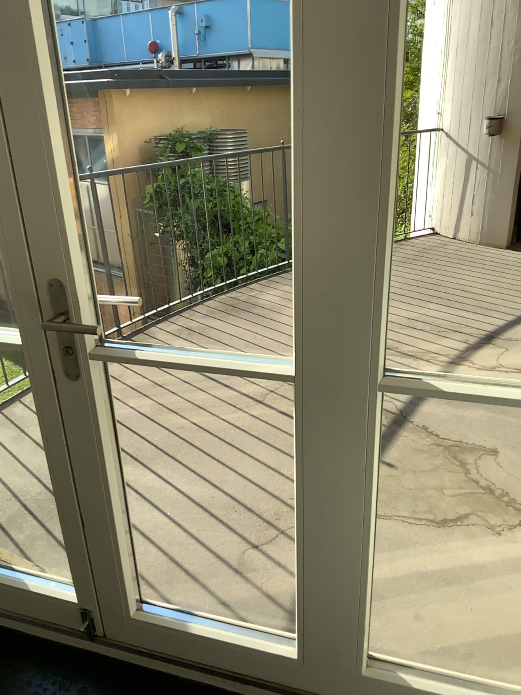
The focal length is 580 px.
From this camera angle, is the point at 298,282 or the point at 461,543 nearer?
the point at 298,282

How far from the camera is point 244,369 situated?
1.18 metres

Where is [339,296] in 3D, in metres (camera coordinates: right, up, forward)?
(0.14, 0.09, 1.02)

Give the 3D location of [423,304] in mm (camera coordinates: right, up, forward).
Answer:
(652, 167, 2324)

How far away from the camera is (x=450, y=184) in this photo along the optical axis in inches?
84.8

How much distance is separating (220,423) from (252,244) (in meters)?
1.87

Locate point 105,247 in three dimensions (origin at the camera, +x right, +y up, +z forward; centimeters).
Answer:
(-73, 46, 270)

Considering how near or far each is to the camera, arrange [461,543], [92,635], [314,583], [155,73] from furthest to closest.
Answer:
1. [155,73]
2. [461,543]
3. [92,635]
4. [314,583]

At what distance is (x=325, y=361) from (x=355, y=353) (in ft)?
0.20

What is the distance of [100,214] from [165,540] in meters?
1.48

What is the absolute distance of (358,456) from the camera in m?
1.15

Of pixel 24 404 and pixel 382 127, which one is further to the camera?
pixel 24 404

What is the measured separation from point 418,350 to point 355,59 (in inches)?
64.8

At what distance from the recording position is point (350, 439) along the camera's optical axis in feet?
3.74

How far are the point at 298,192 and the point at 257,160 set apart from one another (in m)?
3.27

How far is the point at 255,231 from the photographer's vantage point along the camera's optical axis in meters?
4.14

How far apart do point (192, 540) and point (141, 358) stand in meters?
1.03

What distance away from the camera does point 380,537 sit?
6.63 feet

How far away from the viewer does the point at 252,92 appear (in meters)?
3.90

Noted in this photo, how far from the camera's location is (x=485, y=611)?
174cm

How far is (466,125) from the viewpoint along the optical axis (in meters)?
1.98

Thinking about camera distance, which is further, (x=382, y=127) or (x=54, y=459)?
(x=54, y=459)

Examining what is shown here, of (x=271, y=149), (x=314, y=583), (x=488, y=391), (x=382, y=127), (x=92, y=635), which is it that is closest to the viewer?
(x=382, y=127)
